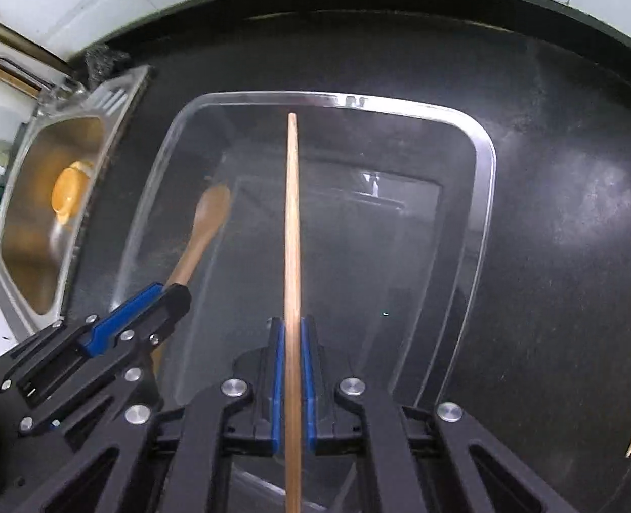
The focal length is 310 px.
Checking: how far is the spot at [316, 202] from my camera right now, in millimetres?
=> Around 199 millimetres
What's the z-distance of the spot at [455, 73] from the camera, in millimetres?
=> Around 184 millimetres
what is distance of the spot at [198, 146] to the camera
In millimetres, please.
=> Around 210 millimetres
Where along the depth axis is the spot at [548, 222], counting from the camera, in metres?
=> Around 0.152 metres
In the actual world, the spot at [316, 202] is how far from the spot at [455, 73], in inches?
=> Around 5.7 inches
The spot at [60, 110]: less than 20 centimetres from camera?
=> Nope
